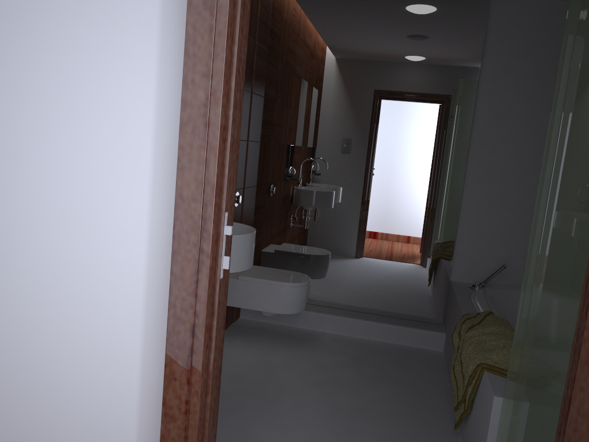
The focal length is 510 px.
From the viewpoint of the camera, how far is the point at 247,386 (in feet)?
8.80

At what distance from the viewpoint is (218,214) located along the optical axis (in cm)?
101

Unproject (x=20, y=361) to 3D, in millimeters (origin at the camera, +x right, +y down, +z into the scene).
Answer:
(-631, 323, 1177)

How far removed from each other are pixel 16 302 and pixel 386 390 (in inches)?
83.5

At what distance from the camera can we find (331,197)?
3629mm

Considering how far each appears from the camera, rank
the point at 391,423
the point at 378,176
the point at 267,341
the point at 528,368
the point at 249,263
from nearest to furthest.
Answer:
the point at 528,368 < the point at 249,263 < the point at 391,423 < the point at 267,341 < the point at 378,176

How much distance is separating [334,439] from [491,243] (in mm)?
1855

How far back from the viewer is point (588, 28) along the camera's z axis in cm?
150

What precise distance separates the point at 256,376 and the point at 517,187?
2.09m

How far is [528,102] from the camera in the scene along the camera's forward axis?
3307 mm

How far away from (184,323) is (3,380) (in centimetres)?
52

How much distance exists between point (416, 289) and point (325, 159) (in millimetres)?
1114

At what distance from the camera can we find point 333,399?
2636 millimetres

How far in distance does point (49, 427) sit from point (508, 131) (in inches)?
123

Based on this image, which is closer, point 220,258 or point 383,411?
point 220,258

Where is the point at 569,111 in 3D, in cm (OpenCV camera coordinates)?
(85, -34, 158)

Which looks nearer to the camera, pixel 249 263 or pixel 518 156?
pixel 249 263

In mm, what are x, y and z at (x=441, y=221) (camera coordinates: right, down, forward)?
(1006, 6, 3493)

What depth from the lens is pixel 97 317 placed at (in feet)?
3.68

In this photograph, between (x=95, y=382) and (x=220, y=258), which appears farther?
(x=95, y=382)

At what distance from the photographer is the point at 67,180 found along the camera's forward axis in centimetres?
109

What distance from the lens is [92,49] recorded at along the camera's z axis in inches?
41.2

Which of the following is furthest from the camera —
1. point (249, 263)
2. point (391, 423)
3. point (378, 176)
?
point (378, 176)
